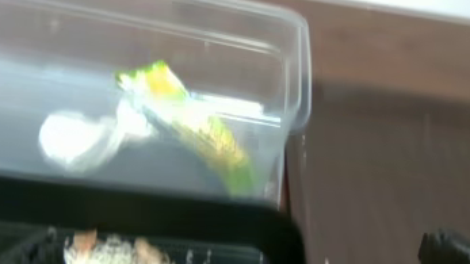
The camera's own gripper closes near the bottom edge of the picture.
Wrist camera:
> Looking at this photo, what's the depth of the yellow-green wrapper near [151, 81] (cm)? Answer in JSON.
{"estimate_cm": 35.1}
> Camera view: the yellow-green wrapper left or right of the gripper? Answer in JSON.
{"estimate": "left"}
